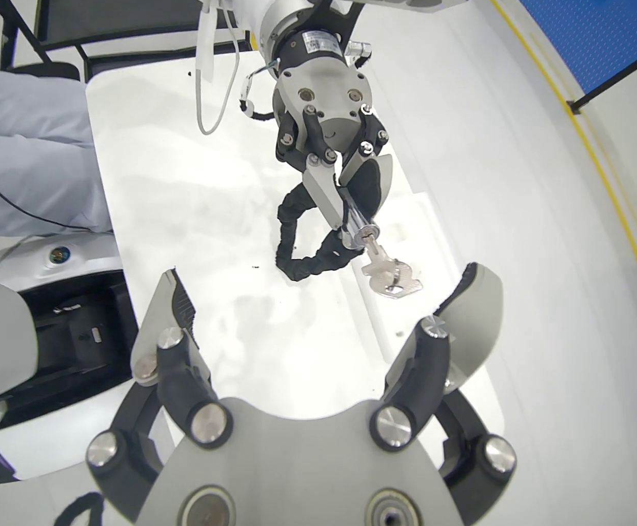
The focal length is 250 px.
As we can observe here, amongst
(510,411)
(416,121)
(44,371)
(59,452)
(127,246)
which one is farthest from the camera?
(416,121)

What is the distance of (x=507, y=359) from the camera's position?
4.212 ft

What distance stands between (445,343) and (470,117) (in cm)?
211.1

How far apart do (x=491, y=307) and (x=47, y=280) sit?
875 mm

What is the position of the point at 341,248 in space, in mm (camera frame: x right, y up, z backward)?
(18, 11, -205)

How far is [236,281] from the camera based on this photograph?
0.436 metres

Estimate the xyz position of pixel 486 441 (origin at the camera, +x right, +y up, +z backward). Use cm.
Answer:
(4.8, -5.1, -6.9)

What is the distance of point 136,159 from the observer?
0.424 metres

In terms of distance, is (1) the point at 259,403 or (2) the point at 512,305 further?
(2) the point at 512,305

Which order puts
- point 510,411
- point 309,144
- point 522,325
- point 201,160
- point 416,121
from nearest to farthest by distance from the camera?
1. point 309,144
2. point 201,160
3. point 510,411
4. point 522,325
5. point 416,121

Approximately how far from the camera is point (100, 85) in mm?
426

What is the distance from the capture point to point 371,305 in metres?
0.474

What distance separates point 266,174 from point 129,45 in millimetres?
1425

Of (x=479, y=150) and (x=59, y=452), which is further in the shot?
(x=479, y=150)

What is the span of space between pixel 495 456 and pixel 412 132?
1712 mm

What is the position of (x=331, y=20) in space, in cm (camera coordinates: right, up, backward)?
(1.0, 18.5, -17.3)

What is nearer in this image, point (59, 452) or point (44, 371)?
point (59, 452)

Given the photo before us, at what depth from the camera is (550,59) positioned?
223.6 cm

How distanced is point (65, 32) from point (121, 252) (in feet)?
2.851

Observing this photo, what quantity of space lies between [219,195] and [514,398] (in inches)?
65.90

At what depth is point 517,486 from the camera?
3.774 ft

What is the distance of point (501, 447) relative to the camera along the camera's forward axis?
67mm

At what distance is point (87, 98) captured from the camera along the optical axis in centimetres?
41.6
